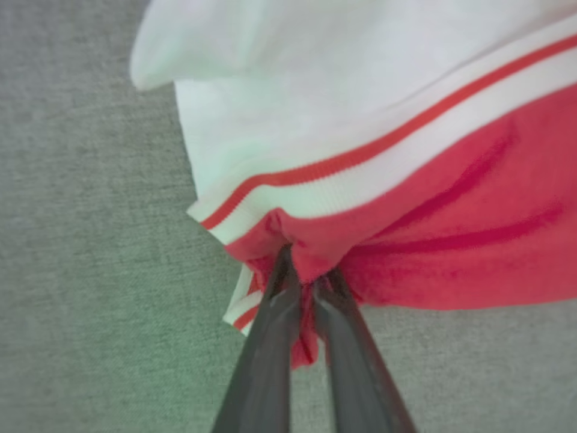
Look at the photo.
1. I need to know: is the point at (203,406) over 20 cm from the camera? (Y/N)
N
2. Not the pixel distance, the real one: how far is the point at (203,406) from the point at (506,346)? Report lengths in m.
0.129 m
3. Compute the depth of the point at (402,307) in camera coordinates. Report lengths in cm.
11.2 cm
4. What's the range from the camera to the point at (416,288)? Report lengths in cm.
10.5 cm
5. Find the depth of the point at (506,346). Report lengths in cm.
12.2 cm
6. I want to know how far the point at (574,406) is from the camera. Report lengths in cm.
13.3 cm
